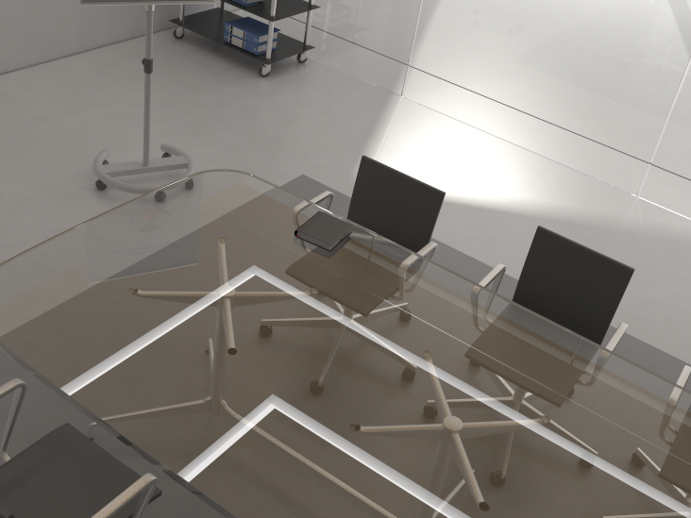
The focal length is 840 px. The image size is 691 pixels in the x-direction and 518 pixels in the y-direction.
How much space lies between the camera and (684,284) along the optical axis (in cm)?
469

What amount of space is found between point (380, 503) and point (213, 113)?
12.4 ft

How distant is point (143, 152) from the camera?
4616 mm

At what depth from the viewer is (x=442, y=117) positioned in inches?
238

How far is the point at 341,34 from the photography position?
20.7 ft

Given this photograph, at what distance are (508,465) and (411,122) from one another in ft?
12.5

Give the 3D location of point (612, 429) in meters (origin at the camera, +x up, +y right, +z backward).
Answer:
(-0.53, 0.83, -2.60)

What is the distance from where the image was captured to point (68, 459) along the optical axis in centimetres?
260

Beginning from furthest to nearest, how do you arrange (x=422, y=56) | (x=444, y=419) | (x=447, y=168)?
(x=422, y=56) → (x=447, y=168) → (x=444, y=419)

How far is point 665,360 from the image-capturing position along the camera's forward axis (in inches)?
161

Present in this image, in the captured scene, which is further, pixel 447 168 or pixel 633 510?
pixel 447 168

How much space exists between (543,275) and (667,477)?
1.14 metres

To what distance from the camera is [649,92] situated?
16.9 feet

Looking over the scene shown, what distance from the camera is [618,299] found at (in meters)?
3.29

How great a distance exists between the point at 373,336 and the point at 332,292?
0.83 ft

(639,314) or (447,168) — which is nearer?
(639,314)

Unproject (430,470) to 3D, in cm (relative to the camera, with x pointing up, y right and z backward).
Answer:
(-59, 24, -237)

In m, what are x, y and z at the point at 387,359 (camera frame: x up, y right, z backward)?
(-0.32, 0.14, -2.72)

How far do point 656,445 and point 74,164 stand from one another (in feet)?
11.5

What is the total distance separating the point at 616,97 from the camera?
528 centimetres

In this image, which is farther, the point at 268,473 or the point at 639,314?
the point at 639,314

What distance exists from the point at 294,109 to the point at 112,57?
1391 mm

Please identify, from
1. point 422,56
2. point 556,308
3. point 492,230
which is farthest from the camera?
point 422,56
